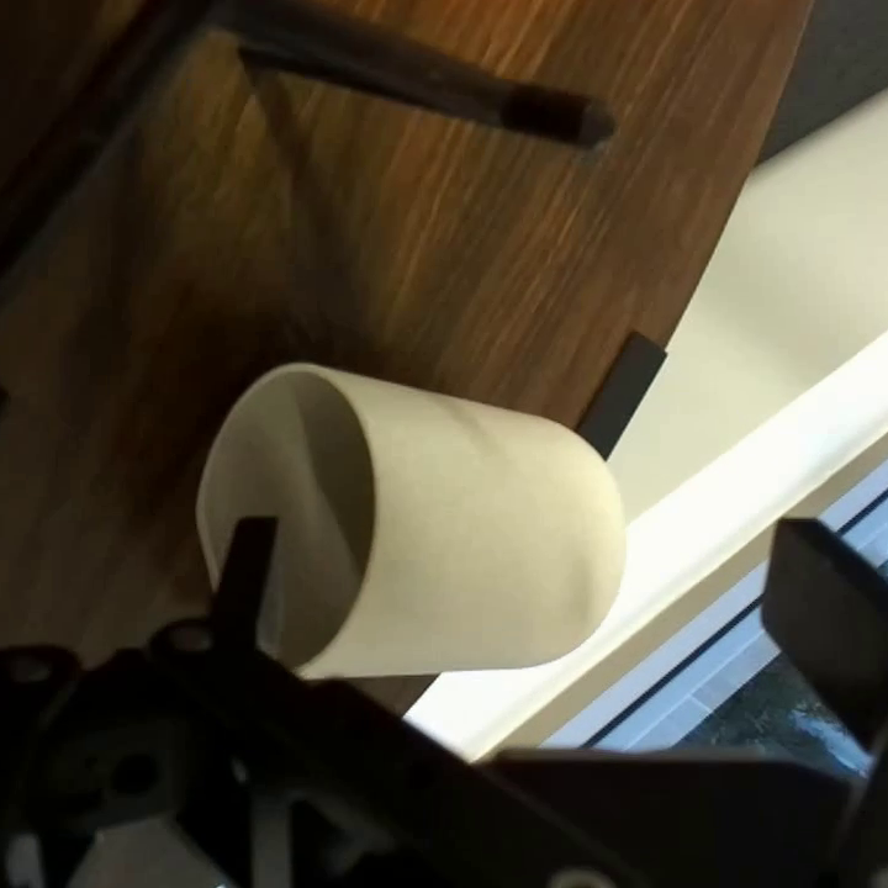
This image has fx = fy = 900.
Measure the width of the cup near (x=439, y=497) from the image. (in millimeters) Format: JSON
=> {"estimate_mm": 73}
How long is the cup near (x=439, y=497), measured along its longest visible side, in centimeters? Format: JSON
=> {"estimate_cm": 12.0}
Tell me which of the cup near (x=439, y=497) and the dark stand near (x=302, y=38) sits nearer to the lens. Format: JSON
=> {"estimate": "dark stand"}
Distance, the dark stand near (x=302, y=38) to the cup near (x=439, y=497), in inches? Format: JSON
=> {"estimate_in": 4.6}
